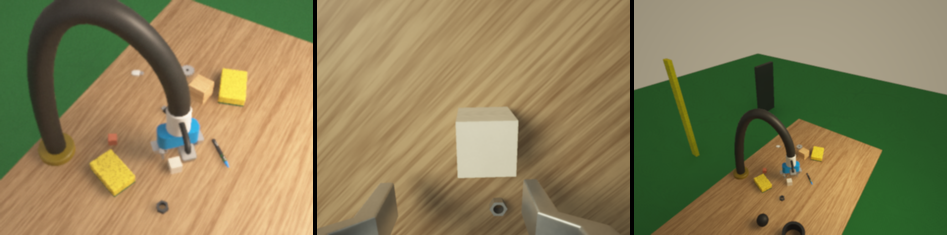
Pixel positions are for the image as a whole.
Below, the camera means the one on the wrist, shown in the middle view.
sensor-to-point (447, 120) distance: 12 cm
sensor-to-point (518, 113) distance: 12 cm
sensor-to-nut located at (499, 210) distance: 14 cm
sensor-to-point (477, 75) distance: 12 cm
